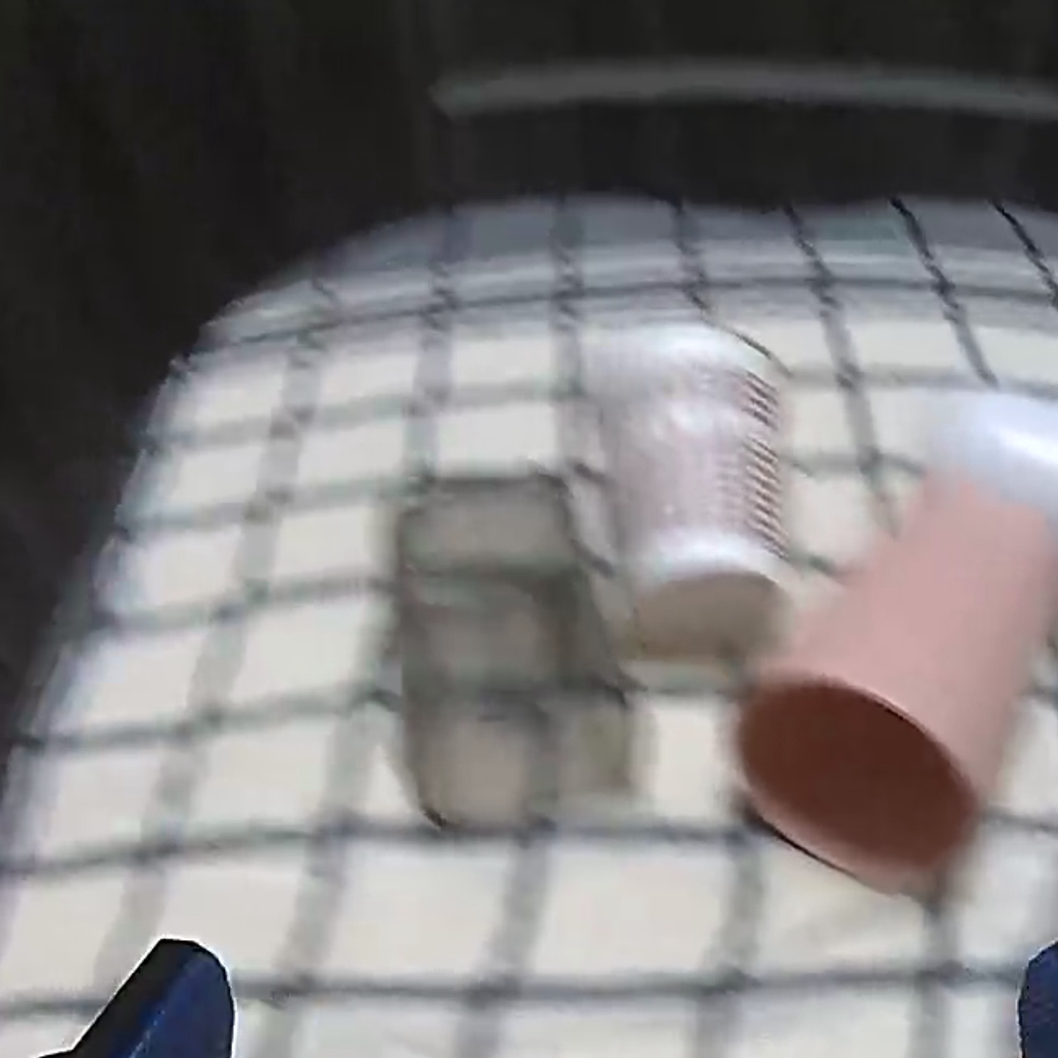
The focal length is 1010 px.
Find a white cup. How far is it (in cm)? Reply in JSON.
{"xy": [686, 399], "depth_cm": 31.5}
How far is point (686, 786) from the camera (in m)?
0.301
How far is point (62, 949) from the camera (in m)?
0.272
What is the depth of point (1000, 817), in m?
0.288
